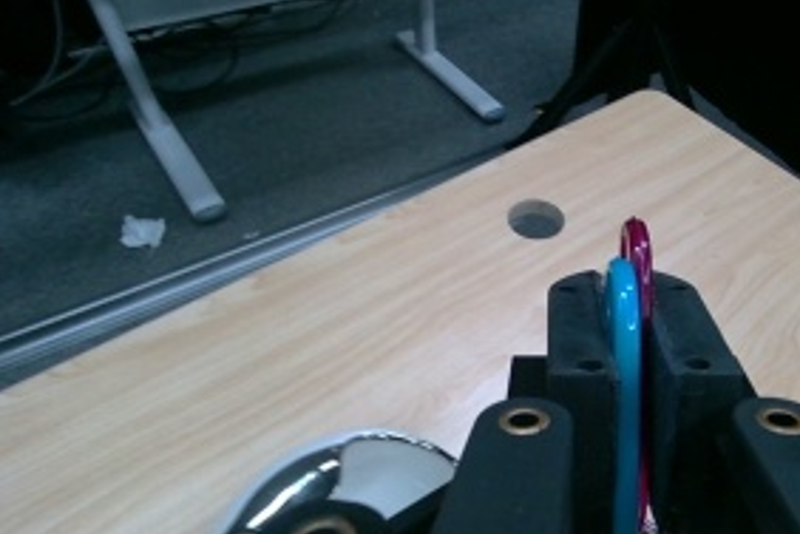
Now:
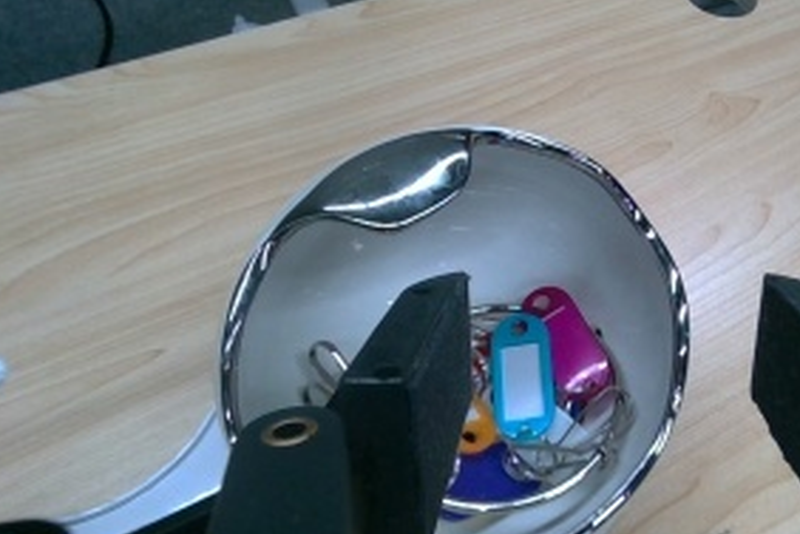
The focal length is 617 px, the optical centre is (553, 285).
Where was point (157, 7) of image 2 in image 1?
[42, 214]
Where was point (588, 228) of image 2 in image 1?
[434, 474]
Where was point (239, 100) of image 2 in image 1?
[161, 382]
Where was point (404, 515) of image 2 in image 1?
on the gripper
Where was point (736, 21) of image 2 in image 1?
[550, 241]
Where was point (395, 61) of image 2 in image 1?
[286, 323]
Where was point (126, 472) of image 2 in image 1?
out of view
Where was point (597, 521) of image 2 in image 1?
out of view
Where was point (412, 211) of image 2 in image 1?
hidden
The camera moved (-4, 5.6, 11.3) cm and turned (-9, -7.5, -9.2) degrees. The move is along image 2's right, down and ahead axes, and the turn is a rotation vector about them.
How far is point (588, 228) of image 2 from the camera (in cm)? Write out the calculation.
Match in image 1: (434, 474)
Lens distortion: small
Without the rotation = (434, 474) rotated by (9, 7.5, 9.2) degrees = (499, 356)
Disparity in y = 356 − 228 = 128 px
Pixels from centre = 356 − 285 = 71 px
Depth = (focal length × move down − pixels from centre × move ahead) ÷ disparity = (617 × 5.6 − 71 × 11.3) ÷ 128 = (3455.2 − 802.3) ÷ 128 = 2652.9 ÷ 128 = 20.7 cm
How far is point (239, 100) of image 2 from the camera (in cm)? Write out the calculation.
Match in image 1: (161, 382)
Lens distortion: small
Without the rotation = (161, 382) rotated by (9, 7.5, 9.2) degrees = (265, 228)
Disparity in y = 228 − 100 = 128 px
Pixels from centre = 228 − 285 = -57 px
Depth = (focal length × move down − pixels from centre × move ahead) ÷ disparity = (617 × 5.6 − (-57) × 11.3) ÷ 128 = (3455.2 − (-644.1)) ÷ 128 = 4099.3 ÷ 128 = 32.0 cm
